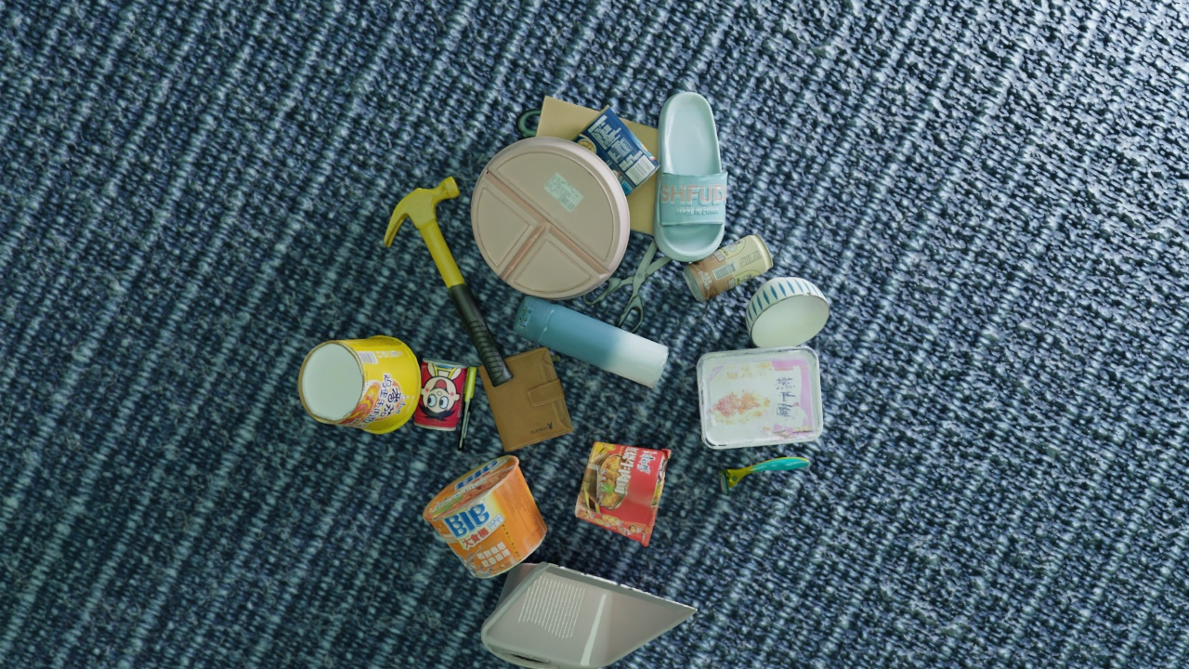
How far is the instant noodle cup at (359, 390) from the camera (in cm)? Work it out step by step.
Edge pixels: (297, 384), (421, 384)
Actual size: about 16.6 cm
Size in the image = 421 - 297 = 124 px
Focal length: about 850 px
Distance = focal length * actual size / size in the image = 850 * 16.6 / 124 = 113.8 cm
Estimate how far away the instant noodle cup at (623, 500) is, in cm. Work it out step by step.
Edge pixels: (667, 449), (643, 546)
Actual size: about 13.9 cm
Size in the image = sqrt((667 - 643)^2 + (546 - 449)^2) = 100 px
Distance = focal length * actual size / size in the image = 850 * 13.9 / 100 = 118.2 cm
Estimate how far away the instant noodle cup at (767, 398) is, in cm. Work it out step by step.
Edge pixels: (697, 395), (821, 395)
Actual size: about 17.8 cm
Size in the image = 821 - 697 = 124 px
Distance = focal length * actual size / size in the image = 850 * 17.8 / 124 = 122.0 cm
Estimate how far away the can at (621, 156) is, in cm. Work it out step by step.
Edge pixels: (591, 122), (646, 180)
Actual size: about 11.0 cm
Size in the image = sqrt((646 - 591)^2 + (180 - 122)^2) = 80 px
Distance = focal length * actual size / size in the image = 850 * 11.0 / 80 = 116.9 cm
